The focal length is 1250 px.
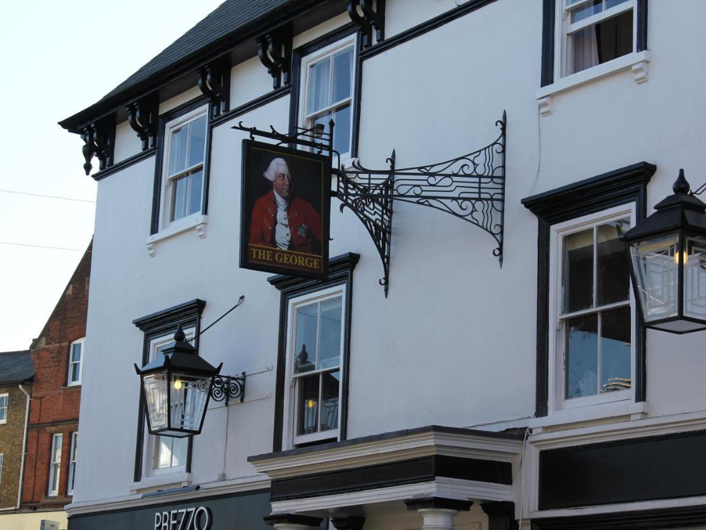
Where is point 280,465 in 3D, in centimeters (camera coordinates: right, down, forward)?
(-73, 201, 1259)

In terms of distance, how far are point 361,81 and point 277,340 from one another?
128 inches

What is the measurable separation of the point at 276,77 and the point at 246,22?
0.86m

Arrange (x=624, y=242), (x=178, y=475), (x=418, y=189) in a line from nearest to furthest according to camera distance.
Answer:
(x=624, y=242)
(x=418, y=189)
(x=178, y=475)

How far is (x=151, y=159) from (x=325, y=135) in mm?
4359

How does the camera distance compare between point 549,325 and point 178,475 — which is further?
point 178,475

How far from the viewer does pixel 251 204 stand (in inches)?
494

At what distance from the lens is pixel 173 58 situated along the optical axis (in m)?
18.3

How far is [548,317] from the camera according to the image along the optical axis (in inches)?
458

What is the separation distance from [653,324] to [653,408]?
1.54m

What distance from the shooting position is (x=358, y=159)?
47.5 ft

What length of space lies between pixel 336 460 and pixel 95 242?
860 centimetres

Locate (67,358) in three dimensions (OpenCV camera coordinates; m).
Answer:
(-8.55, 2.81, 37.45)

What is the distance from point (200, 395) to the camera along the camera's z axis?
15.0 metres

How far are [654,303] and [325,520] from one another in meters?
5.70

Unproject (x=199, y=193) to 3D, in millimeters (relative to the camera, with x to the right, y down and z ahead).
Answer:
(-2126, -986, 17254)

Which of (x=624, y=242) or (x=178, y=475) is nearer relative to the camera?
(x=624, y=242)

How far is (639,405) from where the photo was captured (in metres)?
10.5

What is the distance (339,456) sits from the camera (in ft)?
39.0

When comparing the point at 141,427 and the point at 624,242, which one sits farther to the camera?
the point at 141,427

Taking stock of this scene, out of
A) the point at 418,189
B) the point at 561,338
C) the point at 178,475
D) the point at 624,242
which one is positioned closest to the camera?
the point at 624,242

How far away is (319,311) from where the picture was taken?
48.1 feet

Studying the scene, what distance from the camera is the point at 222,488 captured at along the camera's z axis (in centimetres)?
1527
